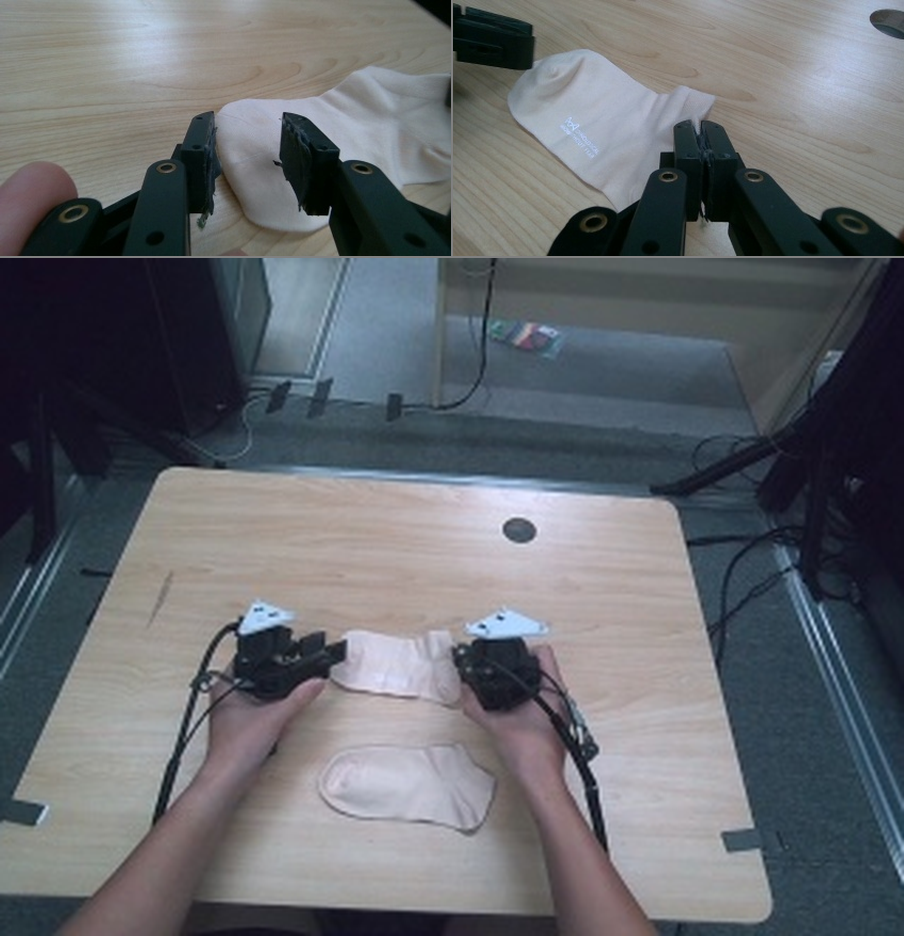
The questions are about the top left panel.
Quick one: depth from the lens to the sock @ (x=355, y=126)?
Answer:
around 17.0cm
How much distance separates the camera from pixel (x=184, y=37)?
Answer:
around 18.1cm
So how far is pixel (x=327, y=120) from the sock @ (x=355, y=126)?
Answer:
around 2.4cm
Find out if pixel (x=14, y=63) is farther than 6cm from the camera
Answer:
yes
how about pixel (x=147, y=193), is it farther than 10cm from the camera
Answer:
no
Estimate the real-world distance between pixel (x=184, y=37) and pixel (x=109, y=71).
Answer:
around 6.7cm
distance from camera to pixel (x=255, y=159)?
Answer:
around 11.2cm
